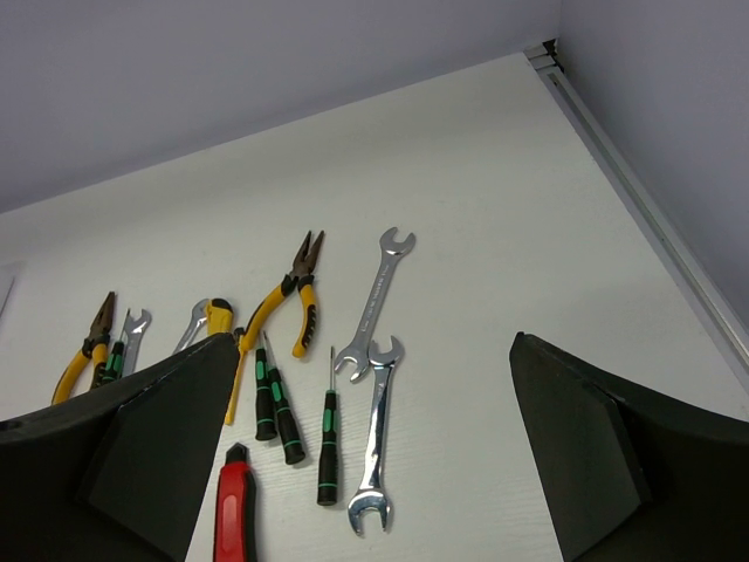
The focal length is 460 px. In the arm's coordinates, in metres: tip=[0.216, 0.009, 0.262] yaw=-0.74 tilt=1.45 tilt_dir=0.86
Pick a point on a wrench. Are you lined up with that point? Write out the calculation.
Wrench: at (393, 251)
Going straight down, the gripper lands at: (453, 487)
Offset right in the picture ≈ -0.043 m
Offset up in the picture ≈ 0.240 m
Picture right, in the arm's axes = (cos(yaw), sin(yaw)) = (cos(-0.74), sin(-0.74)) = (0.738, -0.674)
Picture up, in the arm's axes = (-sin(yaw), cos(yaw)) = (0.674, 0.738)
Move = offset right × picture right + offset up × picture up = -0.043 × (0.738, -0.674) + 0.240 × (0.674, 0.738) = (0.130, 0.206) m
Target = tip + move = (0.216, 0.009) + (0.130, 0.206) = (0.346, 0.215) m
Distance to move = √(0.130² + 0.206²) = 0.244 m
Lined up (within 0.02 m)? 0.244 ≥ 0.02, so no
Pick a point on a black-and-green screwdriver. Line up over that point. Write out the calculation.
Black-and-green screwdriver: at (329, 453)
Going straight down, the gripper lands at: (453, 487)
Offset right in the picture ≈ -0.101 m
Offset up in the picture ≈ 0.029 m
Picture right, in the arm's axes = (cos(yaw), sin(yaw)) = (cos(-0.74), sin(-0.74)) = (0.738, -0.674)
Picture up, in the arm's axes = (-sin(yaw), cos(yaw)) = (0.674, 0.738)
Move = offset right × picture right + offset up × picture up = -0.101 × (0.738, -0.674) + 0.029 × (0.674, 0.738) = (-0.055, 0.089) m
Target = tip + move = (0.216, 0.009) + (-0.055, 0.089) = (0.161, 0.098) m
Distance to move = √((-0.055)² + 0.089²) = 0.105 m
Lined up already (within 0.02 m)? 0.105 ≥ 0.02, so no
